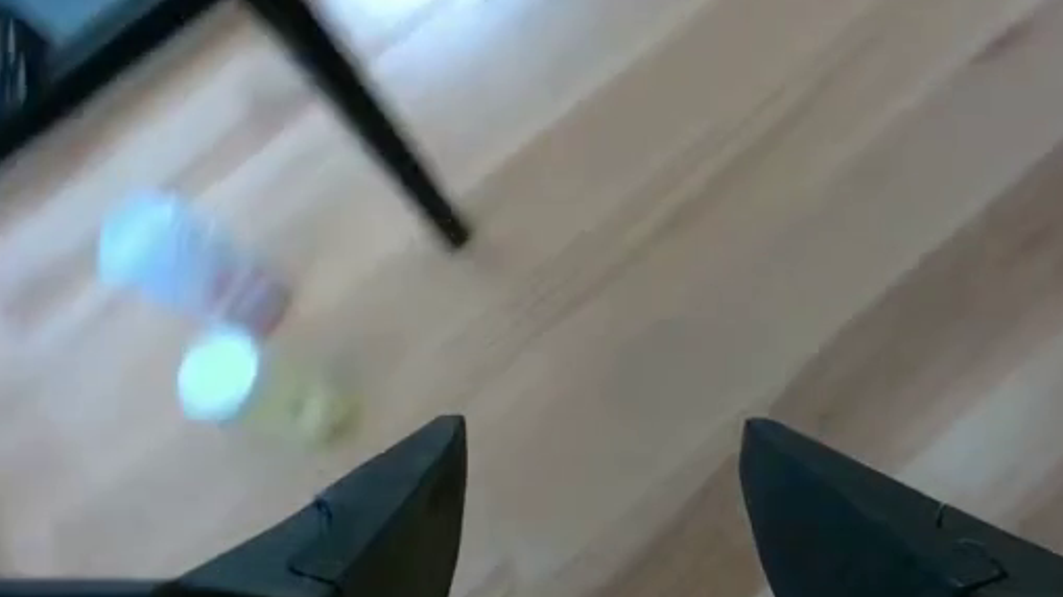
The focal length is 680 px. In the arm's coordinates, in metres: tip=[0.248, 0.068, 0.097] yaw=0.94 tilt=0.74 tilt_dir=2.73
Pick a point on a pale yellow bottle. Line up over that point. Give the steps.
Pale yellow bottle: pixel (243, 389)
Spot straight below the gripper: (662, 524)
Offset right in the picture: about -0.113 m
Offset up in the picture: about 0.034 m
Picture right, in the arm's axes = (cos(yaw), sin(yaw)) = (cos(0.94), sin(0.94)) = (0.590, 0.808)
Picture up, in the arm's axes = (-sin(yaw), cos(yaw)) = (-0.808, 0.590)
Move = offset right * picture right + offset up * picture up = -0.113 * (0.590, 0.808) + 0.034 * (-0.808, 0.590) = (-0.094, -0.071) m
Goal = tip + move = (0.248, 0.068) + (-0.094, -0.071) = (0.154, -0.003) m
Length of the move = sqrt((-0.094)^2 + (-0.071)^2) = 0.118 m
Lined up already (within 0.02 m)? 0.118 >= 0.02, so no
